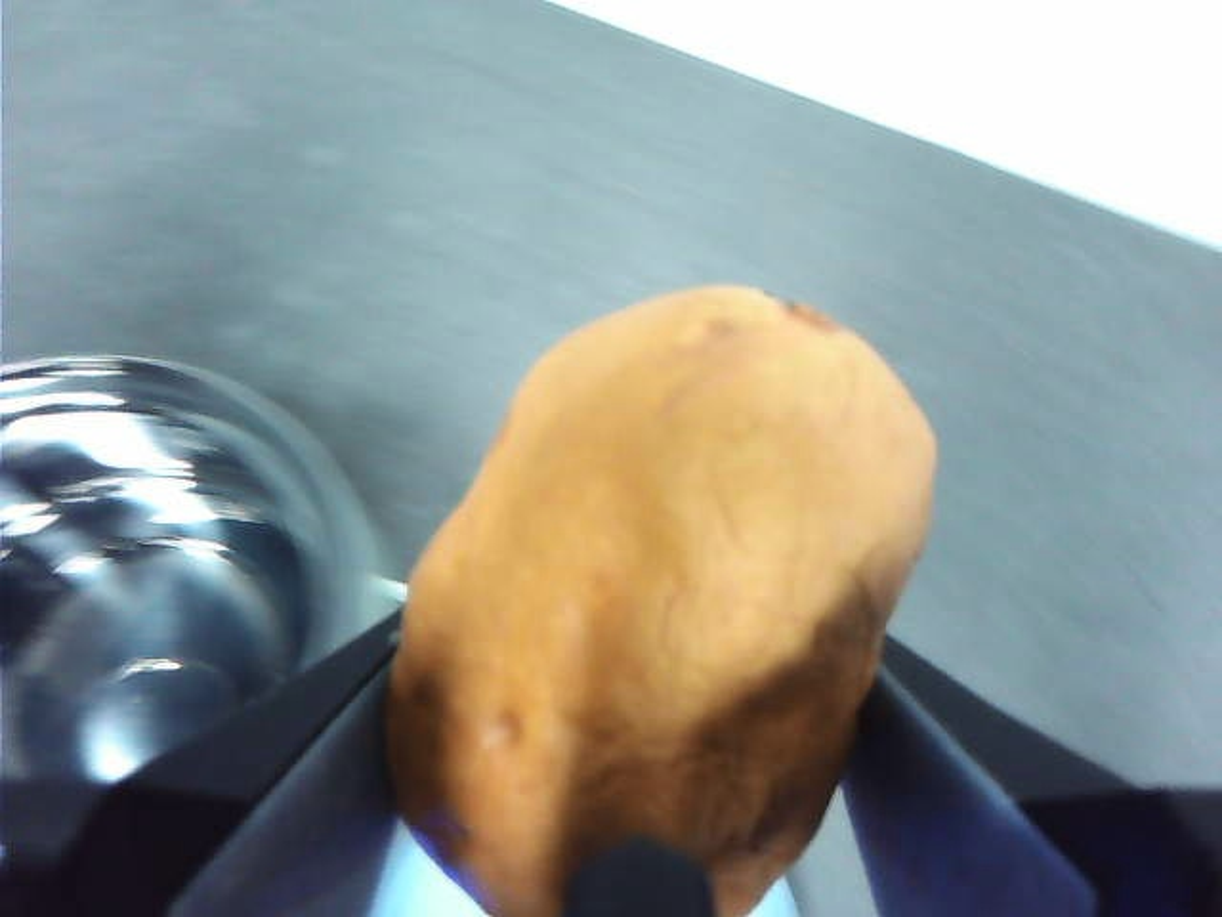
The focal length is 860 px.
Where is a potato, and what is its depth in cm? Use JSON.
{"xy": [659, 602], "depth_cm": 7.9}
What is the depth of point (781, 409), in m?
0.09
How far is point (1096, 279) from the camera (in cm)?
59.7
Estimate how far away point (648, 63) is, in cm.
63.3
